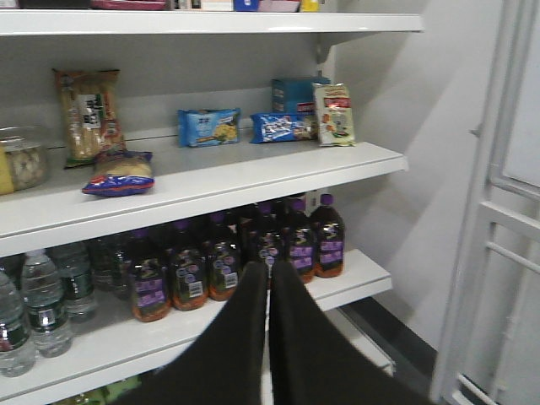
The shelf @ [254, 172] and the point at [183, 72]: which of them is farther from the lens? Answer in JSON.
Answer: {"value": "point at [183, 72]"}
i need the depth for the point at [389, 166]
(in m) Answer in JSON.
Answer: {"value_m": 0.922}
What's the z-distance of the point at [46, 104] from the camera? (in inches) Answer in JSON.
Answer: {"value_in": 34.9}
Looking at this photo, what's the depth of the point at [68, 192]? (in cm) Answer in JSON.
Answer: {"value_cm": 73.8}
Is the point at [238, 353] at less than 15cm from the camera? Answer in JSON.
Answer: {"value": true}
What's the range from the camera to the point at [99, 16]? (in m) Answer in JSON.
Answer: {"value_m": 0.561}
